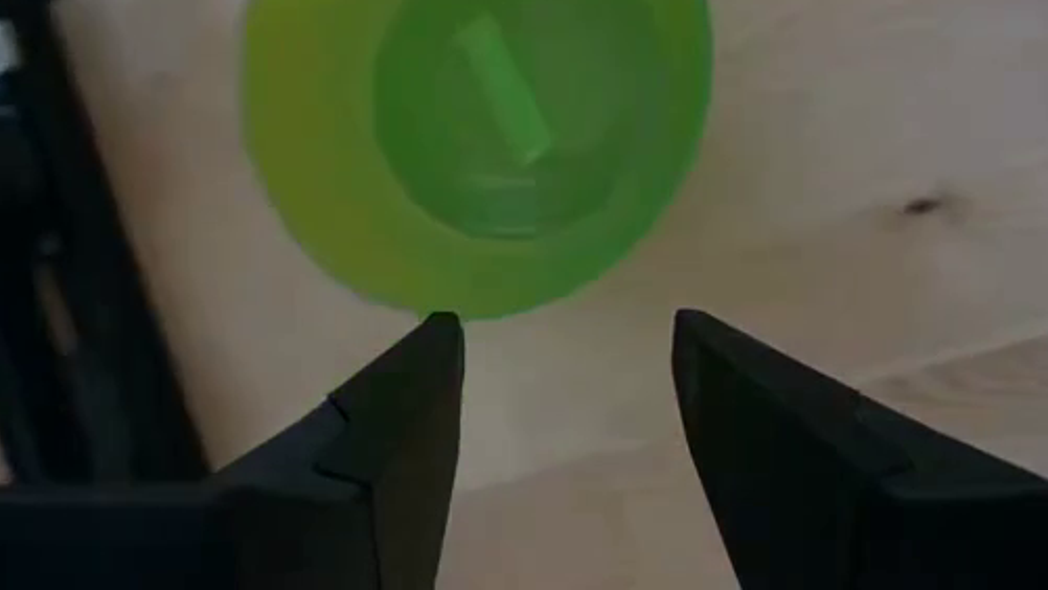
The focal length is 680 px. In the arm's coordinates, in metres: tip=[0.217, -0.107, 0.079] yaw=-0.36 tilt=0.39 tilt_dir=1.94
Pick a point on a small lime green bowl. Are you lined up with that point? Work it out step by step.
Small lime green bowl: pixel (475, 67)
Where the gripper would land: (625, 268)
Error right in the picture ≈ -0.043 m
Error up in the picture ≈ 0.058 m
Picture right, in the arm's axes = (cos(yaw), sin(yaw)) = (cos(-0.36), sin(-0.36)) = (0.936, -0.352)
Picture up, in the arm's axes = (-sin(yaw), cos(yaw)) = (0.352, 0.936)
Move = error right × picture right + error up × picture up = -0.043 × (0.936, -0.352) + 0.058 × (0.352, 0.936) = (-0.020, 0.069) m
New position = tip + move = (0.217, -0.107) + (-0.020, 0.069) = (0.197, -0.038) m
Length of the move = √((-0.020)² + 0.069²) = 0.072 m
Lined up (within 0.02 m)? 0.072 ≥ 0.02, so no
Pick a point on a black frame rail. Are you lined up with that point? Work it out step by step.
Black frame rail: pixel (63, 256)
Where the gripper would land: (625, 268)
Error right in the picture ≈ -0.192 m
Error up in the picture ≈ 0.000 m
Picture right, in the arm's axes = (cos(yaw), sin(yaw)) = (cos(-0.36), sin(-0.36)) = (0.936, -0.352)
Picture up, in the arm's axes = (-sin(yaw), cos(yaw)) = (0.352, 0.936)
Move = error right × picture right + error up × picture up = -0.192 × (0.936, -0.352) + 0.000 × (0.352, 0.936) = (-0.180, 0.068) m
New position = tip + move = (0.217, -0.107) + (-0.180, 0.068) = (0.037, -0.039) m
Length of the move = √((-0.180)² + 0.068²) = 0.192 m
Lined up (within 0.02 m)? 0.192 ≥ 0.02, so no
